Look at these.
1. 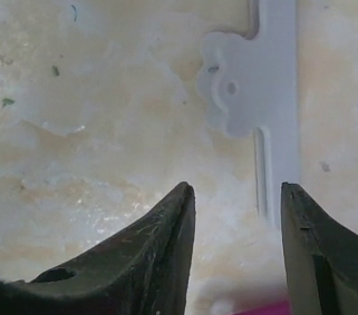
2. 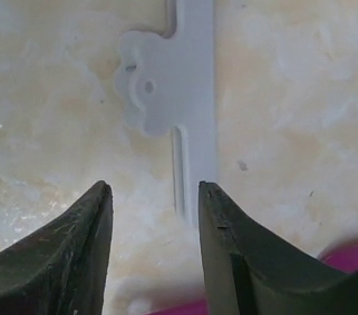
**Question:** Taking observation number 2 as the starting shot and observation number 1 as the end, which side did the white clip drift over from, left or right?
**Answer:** left

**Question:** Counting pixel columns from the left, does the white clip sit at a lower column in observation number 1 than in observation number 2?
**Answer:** no

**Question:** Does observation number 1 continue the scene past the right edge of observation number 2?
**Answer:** no

